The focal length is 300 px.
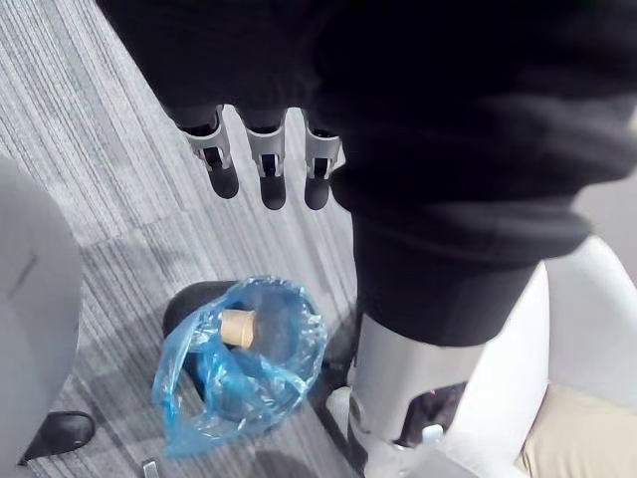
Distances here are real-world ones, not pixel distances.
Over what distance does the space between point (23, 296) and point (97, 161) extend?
46.4 cm

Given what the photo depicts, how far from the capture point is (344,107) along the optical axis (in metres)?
0.06

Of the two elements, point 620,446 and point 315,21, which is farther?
point 620,446

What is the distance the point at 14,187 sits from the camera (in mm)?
169

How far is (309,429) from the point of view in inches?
31.73

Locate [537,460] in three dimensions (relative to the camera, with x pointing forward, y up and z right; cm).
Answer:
(69.9, -49.3, 49.6)

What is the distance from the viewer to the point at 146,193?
1.830ft

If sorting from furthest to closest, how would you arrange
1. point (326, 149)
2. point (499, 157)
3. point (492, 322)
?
point (326, 149)
point (492, 322)
point (499, 157)

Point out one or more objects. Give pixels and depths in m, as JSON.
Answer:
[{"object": "brown paper cup", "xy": [237, 328], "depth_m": 0.580}]

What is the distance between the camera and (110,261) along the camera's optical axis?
52.5 centimetres

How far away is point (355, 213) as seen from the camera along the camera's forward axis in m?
0.07

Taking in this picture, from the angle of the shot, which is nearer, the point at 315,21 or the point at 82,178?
the point at 315,21

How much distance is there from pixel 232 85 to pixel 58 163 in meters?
0.58

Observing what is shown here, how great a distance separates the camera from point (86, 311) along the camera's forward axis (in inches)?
19.83

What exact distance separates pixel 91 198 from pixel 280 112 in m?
0.57

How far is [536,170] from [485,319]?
0.03 metres

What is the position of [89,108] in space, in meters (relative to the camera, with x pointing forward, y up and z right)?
(0.501, 0.235, -0.393)

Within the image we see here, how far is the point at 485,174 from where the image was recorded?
0.164 ft
